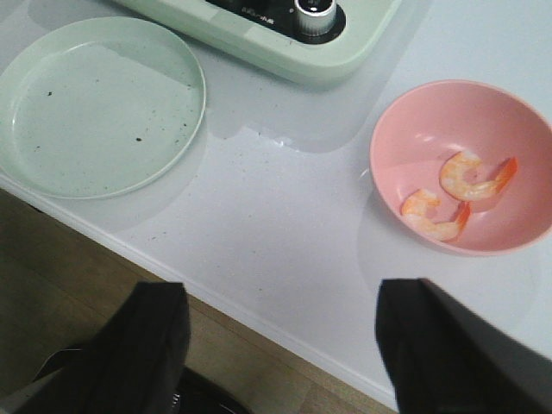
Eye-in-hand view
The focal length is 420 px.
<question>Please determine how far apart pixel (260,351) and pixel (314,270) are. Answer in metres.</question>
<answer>0.797 m</answer>
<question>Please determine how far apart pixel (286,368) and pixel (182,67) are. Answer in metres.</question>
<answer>0.845 m</answer>
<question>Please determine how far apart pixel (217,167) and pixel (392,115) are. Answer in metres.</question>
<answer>0.148 m</answer>
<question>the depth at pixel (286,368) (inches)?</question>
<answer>40.8 in</answer>
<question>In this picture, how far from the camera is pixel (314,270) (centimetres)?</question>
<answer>32.8 cm</answer>
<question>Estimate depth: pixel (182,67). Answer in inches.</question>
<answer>15.5 in</answer>
